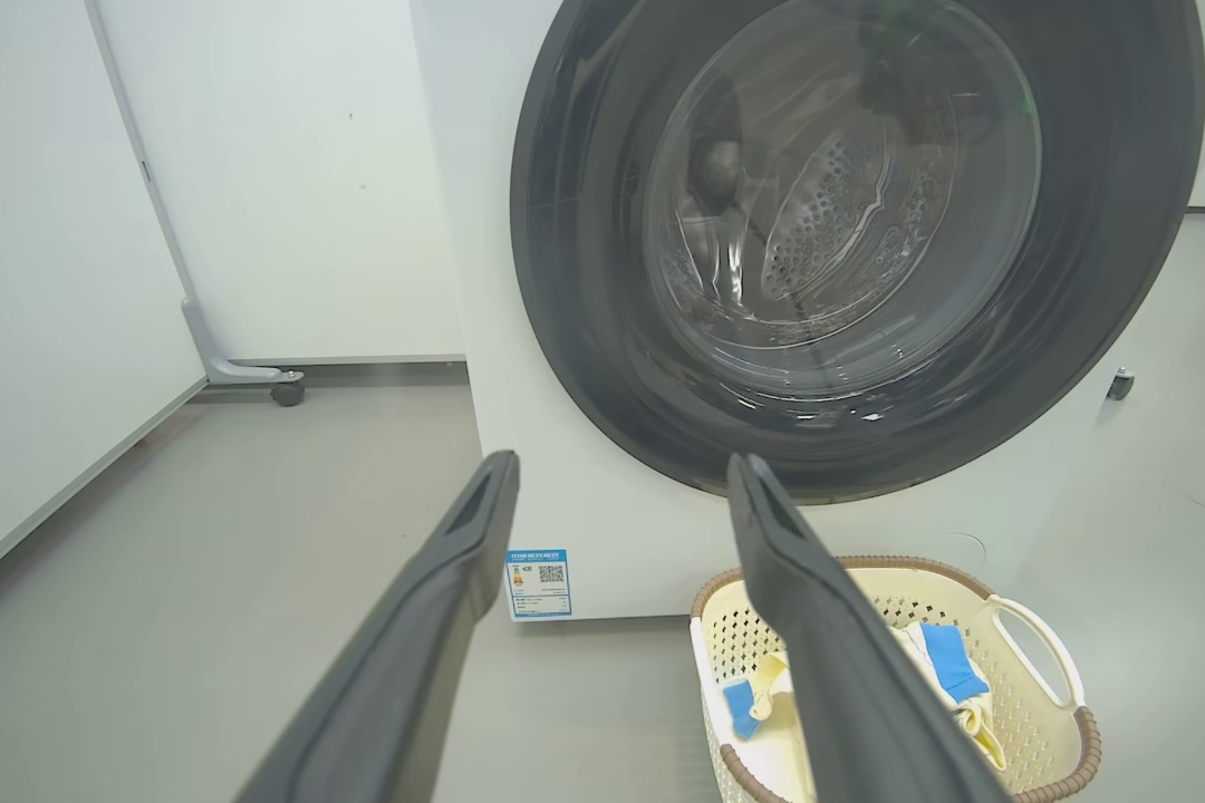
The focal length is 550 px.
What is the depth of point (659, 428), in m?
0.461
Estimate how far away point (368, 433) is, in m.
1.027
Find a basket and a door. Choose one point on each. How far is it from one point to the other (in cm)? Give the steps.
Basket: at (1068, 758), depth ≈ 38.5 cm
Door: at (577, 280), depth ≈ 40.5 cm
Difference in the image plane ≈ 50.4 cm
Depth difference = 40.5 - 38.5 = 2.0 cm
Distance = √(difference in the image plane² + depth difference²) = √(50.4² + 2.0²) = 50.4 cm
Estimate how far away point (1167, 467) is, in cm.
89.2
